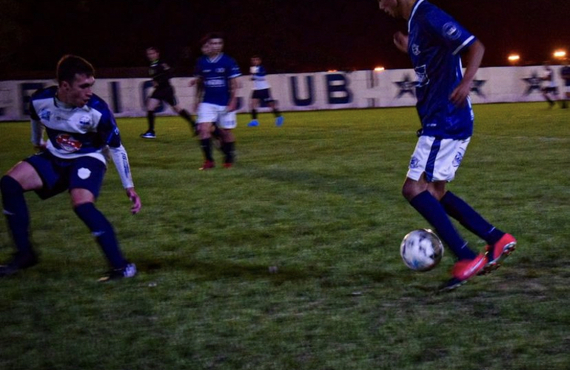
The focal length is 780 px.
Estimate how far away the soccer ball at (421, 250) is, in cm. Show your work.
Edges: (399, 249), (444, 249)
Actual span ≈ 25.4 cm
Span in pixels = 444 − 399 = 45 px
Distance from the camera = focal length × actual span ÷ span in pixels = 780 × 25.4 ÷ 45 = 440.3 cm
